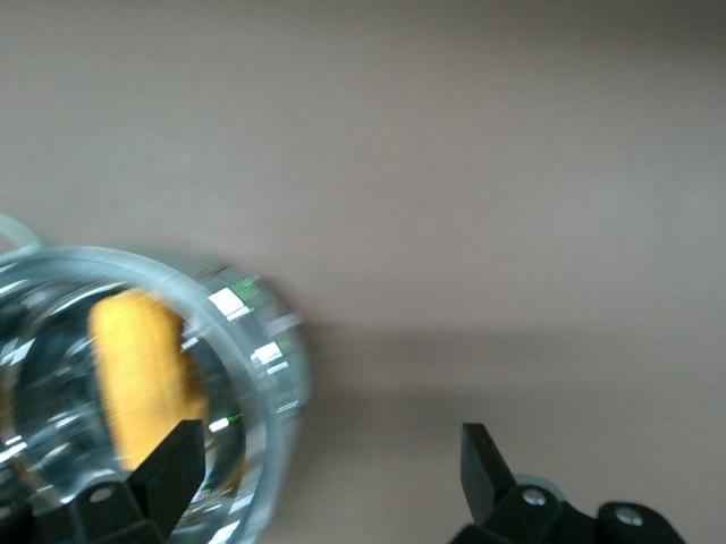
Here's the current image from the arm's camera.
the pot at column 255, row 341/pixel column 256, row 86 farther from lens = pixel column 256, row 86
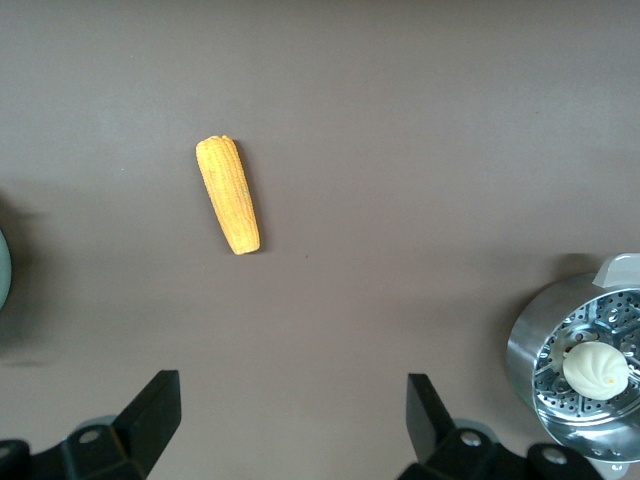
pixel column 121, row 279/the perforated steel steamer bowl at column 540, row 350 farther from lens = pixel column 121, row 279
